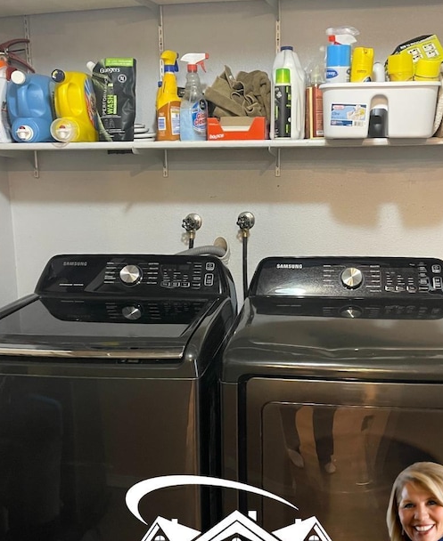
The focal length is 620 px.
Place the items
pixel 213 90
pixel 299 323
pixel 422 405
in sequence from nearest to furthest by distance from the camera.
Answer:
pixel 422 405, pixel 299 323, pixel 213 90

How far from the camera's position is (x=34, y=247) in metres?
2.37

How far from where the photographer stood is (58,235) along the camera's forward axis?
2.35 meters

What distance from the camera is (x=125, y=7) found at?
7.04 ft

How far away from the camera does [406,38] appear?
1.98 metres

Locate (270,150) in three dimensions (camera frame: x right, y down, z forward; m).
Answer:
(0.17, -0.40, 2.07)

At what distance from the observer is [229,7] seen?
6.82 ft

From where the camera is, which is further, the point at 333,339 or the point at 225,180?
the point at 225,180

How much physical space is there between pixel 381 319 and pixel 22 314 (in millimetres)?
1006

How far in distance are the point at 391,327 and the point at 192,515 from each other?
668 mm

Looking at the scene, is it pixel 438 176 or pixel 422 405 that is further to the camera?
pixel 438 176

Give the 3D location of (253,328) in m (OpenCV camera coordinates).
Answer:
(0.08, 0.15, 1.54)

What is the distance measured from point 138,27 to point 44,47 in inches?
14.5

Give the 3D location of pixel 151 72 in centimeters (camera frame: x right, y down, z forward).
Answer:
(-24, -70, 217)

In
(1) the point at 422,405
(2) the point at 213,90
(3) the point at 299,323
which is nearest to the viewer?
(1) the point at 422,405

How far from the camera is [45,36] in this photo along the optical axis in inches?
88.0

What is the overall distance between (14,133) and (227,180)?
0.72 m

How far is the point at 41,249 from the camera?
93.1 inches

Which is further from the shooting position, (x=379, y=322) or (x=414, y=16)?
(x=414, y=16)

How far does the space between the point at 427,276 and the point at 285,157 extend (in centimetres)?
63

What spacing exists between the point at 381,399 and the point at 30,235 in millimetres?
1537

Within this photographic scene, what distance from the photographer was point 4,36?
7.43 feet

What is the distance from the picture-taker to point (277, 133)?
1.84 metres
